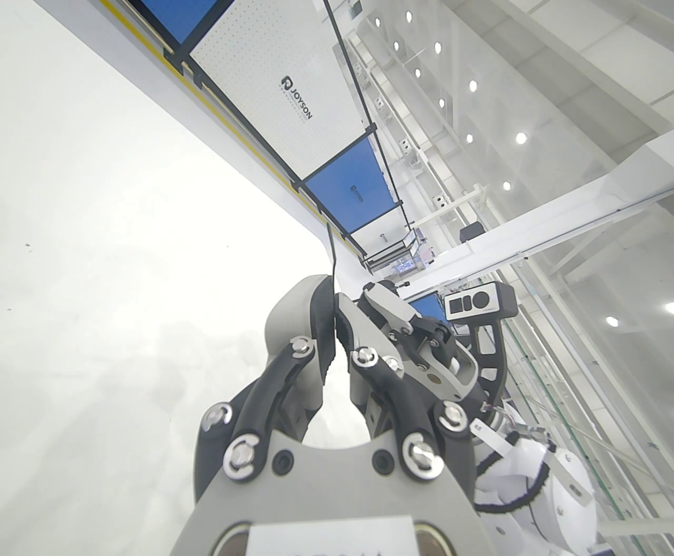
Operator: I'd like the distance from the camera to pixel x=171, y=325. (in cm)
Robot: Approximately 23 centimetres.
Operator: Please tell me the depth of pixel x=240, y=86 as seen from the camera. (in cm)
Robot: Approximately 177 centimetres.
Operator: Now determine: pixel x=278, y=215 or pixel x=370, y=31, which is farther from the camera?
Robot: Pixel x=370, y=31.
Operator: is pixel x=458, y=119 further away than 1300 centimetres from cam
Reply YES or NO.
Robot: NO.
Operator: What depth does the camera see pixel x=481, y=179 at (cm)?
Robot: Approximately 540 centimetres.
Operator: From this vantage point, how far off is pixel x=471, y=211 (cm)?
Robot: Approximately 535 centimetres.
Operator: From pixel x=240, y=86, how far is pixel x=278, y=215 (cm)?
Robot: Approximately 193 centimetres.
